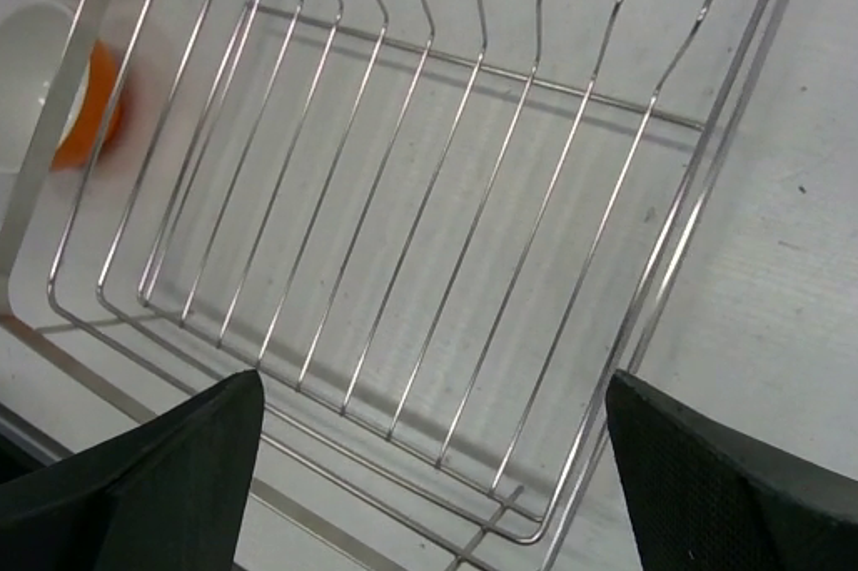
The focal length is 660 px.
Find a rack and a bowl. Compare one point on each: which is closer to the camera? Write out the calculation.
Rack: pixel (409, 181), depth ≈ 36.8 cm
Bowl: pixel (15, 64), depth ≈ 45.2 cm
Depths: 36.8 < 45.2
Closer to the camera: rack
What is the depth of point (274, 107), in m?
0.408
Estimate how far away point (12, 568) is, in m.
0.064
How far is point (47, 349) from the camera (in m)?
0.314
